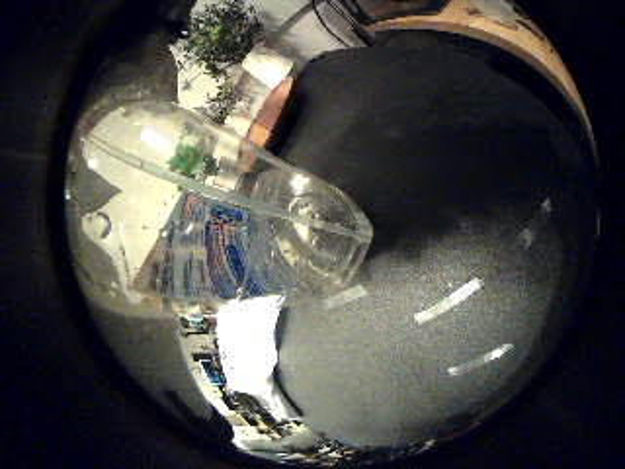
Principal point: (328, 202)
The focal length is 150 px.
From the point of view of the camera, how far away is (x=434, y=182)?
0.292ft

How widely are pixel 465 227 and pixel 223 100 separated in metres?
0.572

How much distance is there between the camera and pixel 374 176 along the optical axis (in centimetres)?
12.3

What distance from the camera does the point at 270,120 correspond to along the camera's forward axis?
0.263m

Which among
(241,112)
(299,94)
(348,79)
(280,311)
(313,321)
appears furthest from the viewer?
(241,112)

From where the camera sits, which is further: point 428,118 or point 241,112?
point 241,112

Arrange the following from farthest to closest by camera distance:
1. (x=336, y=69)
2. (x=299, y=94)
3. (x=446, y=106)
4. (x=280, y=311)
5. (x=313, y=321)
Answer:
(x=299, y=94) → (x=336, y=69) → (x=280, y=311) → (x=313, y=321) → (x=446, y=106)

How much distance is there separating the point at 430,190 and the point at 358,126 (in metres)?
0.102

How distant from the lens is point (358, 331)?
0.095m

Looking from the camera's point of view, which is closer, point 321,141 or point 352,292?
point 352,292

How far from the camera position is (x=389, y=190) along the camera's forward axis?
110mm

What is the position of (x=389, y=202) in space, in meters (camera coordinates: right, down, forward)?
(0.044, 0.003, 0.108)

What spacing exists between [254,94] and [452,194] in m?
0.613

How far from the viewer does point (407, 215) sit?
0.319 feet

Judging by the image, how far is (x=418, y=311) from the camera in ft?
0.240

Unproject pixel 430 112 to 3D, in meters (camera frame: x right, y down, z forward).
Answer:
(0.083, -0.073, 0.098)

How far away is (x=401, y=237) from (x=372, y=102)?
0.471 feet

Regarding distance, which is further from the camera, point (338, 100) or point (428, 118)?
point (338, 100)

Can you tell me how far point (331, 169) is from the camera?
161 mm

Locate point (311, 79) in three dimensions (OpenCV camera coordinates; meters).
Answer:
(-0.050, -0.283, 0.284)

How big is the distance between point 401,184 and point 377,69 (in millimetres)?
169

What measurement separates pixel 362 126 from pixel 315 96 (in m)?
0.159

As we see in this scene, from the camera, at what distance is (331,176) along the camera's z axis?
0.158 m
